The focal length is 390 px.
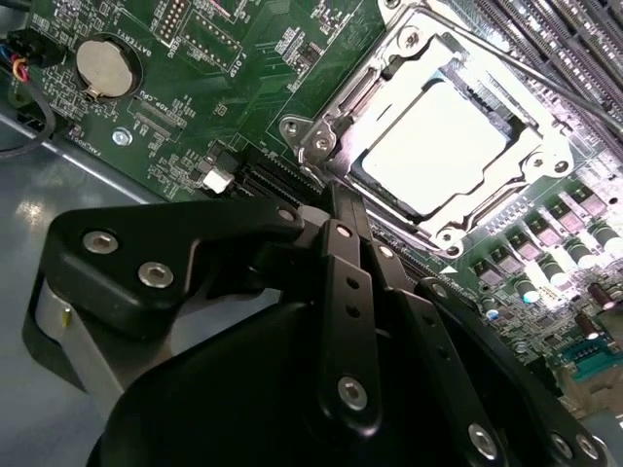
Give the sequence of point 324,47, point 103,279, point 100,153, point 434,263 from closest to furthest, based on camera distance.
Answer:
point 103,279 < point 324,47 < point 100,153 < point 434,263

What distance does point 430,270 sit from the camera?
19.0 cm

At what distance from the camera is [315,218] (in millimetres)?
131

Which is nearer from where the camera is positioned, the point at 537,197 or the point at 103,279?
the point at 103,279

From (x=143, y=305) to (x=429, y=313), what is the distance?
0.069 m

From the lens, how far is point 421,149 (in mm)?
146

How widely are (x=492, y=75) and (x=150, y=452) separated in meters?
0.147

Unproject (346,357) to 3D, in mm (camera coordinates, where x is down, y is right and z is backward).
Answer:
(24, 7, -72)

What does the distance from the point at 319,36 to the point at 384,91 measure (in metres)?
0.030

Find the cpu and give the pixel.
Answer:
(438, 147)

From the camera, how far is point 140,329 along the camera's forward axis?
7.2 centimetres

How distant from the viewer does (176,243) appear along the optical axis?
0.085 metres

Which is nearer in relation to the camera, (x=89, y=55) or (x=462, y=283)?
(x=89, y=55)

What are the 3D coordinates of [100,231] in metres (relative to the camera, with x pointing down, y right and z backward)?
(0.000, -0.043, -0.079)

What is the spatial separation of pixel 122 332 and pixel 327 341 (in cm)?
3.9

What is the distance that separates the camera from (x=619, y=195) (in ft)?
0.530

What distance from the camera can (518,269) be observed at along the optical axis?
0.188 m

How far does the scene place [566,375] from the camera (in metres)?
0.220
